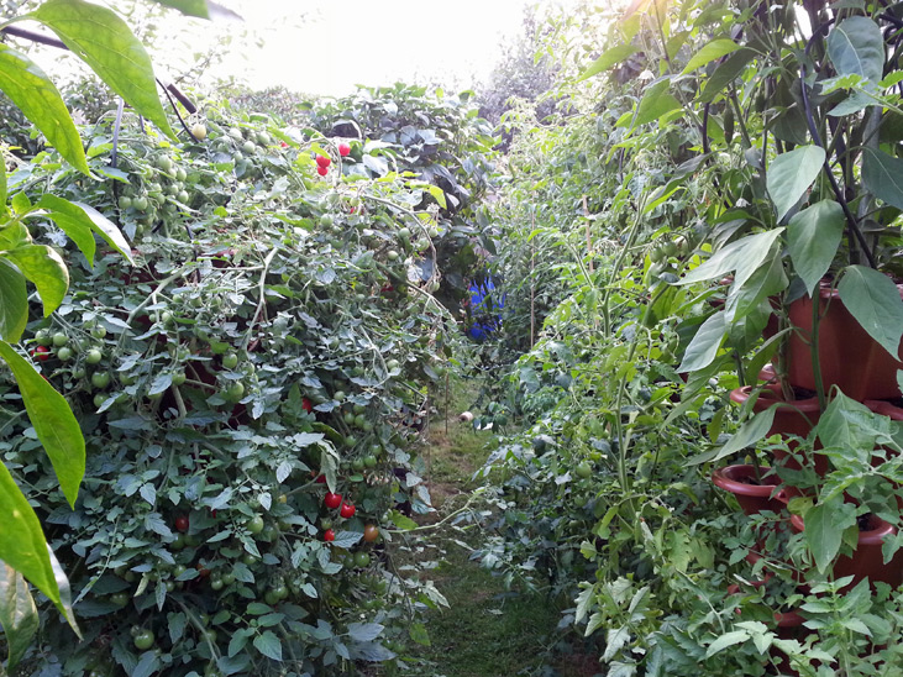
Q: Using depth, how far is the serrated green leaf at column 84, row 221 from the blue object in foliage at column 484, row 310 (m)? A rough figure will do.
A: around 2.88 m
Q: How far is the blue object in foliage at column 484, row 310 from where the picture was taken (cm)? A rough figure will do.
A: around 364 cm
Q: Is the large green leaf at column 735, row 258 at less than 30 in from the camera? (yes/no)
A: no
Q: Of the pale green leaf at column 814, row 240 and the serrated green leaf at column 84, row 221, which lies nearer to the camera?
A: the serrated green leaf
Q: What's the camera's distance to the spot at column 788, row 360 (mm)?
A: around 1233 mm
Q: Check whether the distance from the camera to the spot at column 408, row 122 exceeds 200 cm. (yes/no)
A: yes
